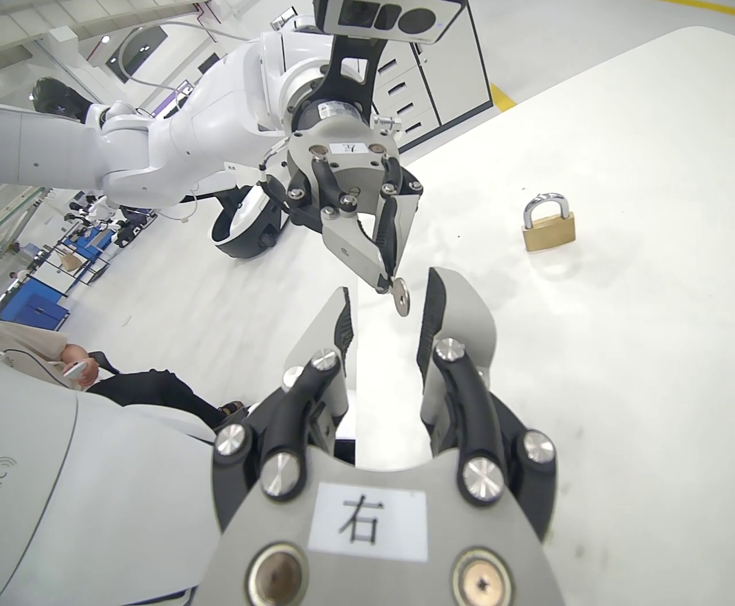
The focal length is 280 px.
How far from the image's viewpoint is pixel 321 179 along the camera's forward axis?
161 millimetres

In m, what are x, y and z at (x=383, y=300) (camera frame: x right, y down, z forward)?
(0.018, 0.018, 0.345)

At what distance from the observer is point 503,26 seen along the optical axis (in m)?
2.803

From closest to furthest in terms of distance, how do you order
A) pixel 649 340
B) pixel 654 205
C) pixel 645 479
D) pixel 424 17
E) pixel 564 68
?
pixel 424 17 < pixel 645 479 < pixel 649 340 < pixel 654 205 < pixel 564 68

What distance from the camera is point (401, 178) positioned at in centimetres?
17.5

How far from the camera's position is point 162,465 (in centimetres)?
27.9

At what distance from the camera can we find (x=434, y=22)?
0.418 feet

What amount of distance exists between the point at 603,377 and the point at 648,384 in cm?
2.6

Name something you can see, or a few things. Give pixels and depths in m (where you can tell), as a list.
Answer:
- seated person (68, 368)
- small silver key (402, 295)
- brass padlock (548, 225): 0.249 m

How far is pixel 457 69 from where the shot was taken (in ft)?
5.794

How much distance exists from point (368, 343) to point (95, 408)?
12.52 inches

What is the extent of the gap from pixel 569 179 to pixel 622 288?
0.153m

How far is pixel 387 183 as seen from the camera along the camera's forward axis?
0.567 feet

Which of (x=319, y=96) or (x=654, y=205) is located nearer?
(x=319, y=96)

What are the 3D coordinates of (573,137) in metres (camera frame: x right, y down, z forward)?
(0.256, -0.187, 0.332)

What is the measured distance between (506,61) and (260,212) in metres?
2.523

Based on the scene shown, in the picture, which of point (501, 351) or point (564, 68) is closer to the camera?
point (501, 351)

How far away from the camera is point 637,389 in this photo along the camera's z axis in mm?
171
